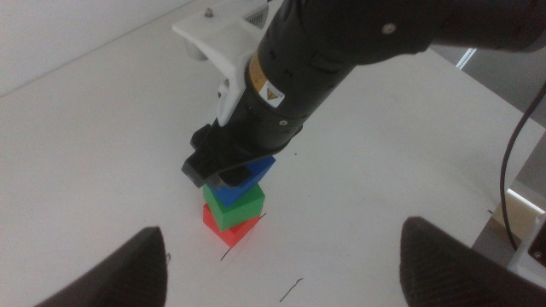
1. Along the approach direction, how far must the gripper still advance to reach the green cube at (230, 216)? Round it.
Approx. 27 cm.
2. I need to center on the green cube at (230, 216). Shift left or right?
The answer is left.
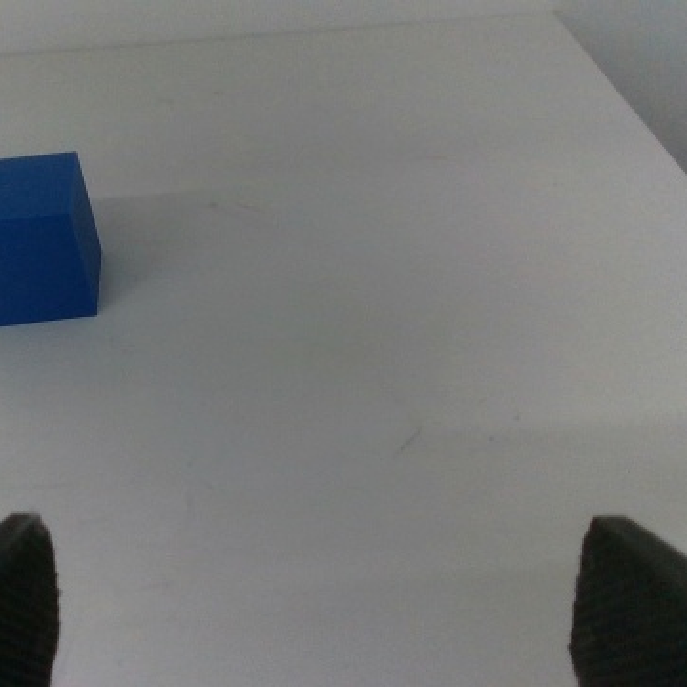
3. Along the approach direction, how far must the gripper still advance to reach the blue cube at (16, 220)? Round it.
Approx. 23 cm.
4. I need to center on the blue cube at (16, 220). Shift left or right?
The answer is left.
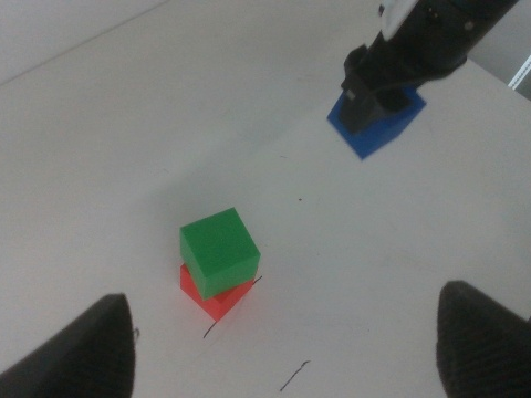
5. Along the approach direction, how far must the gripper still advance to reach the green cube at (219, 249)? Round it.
Approx. 27 cm.
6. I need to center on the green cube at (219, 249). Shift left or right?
The answer is left.
